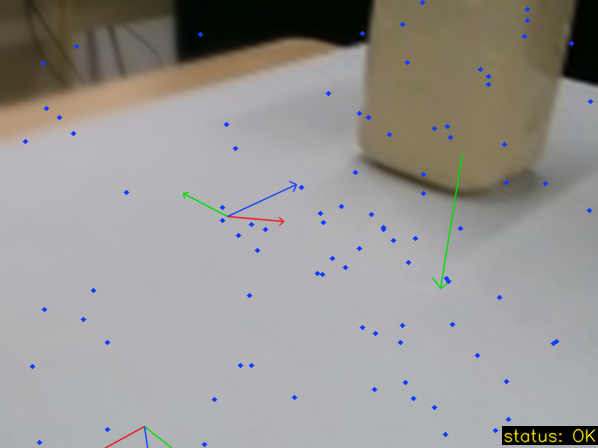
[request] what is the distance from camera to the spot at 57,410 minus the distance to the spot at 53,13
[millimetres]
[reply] -1377 mm
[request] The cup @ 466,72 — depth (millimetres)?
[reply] 433 mm
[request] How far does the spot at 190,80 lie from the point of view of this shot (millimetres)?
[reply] 645 mm
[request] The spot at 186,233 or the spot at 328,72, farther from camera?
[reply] the spot at 328,72
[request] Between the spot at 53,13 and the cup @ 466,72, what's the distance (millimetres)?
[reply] 1394 mm
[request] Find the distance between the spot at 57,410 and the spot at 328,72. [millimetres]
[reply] 424 mm
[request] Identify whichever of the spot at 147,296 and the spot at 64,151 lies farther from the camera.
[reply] the spot at 64,151
